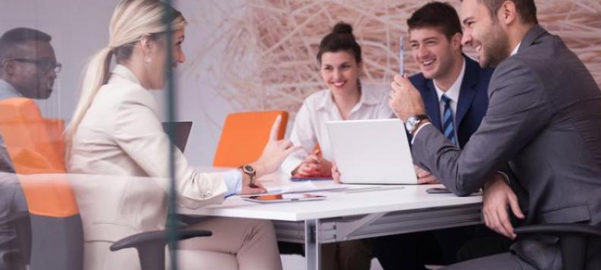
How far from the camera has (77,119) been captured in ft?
3.21

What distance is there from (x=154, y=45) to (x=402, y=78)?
2.08 m

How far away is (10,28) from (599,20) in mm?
3612

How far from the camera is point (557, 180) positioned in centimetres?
217

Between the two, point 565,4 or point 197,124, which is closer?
point 197,124

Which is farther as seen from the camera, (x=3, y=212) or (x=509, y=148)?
(x=509, y=148)

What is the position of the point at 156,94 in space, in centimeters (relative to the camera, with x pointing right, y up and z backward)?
(-14, 4, -77)

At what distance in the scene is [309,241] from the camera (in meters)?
2.08

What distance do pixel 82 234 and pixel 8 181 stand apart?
0.71 ft

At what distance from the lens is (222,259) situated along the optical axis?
7.38 feet

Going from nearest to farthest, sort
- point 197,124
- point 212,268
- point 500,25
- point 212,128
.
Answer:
point 197,124, point 212,128, point 212,268, point 500,25

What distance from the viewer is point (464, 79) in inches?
135

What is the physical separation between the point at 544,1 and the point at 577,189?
235cm

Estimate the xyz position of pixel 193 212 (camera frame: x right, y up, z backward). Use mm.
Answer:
(-159, -115, -1196)

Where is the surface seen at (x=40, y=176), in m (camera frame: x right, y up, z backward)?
(-0.35, -0.06, -1.09)

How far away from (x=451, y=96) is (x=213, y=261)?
1.70m

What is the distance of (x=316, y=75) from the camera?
18.2ft

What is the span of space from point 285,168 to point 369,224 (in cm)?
136

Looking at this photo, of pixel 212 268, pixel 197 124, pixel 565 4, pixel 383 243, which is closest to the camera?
pixel 197 124

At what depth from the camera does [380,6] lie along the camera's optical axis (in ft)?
16.8

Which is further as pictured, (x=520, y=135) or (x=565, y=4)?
(x=565, y=4)

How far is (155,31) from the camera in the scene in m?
0.77

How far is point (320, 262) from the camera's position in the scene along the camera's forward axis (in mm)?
2096
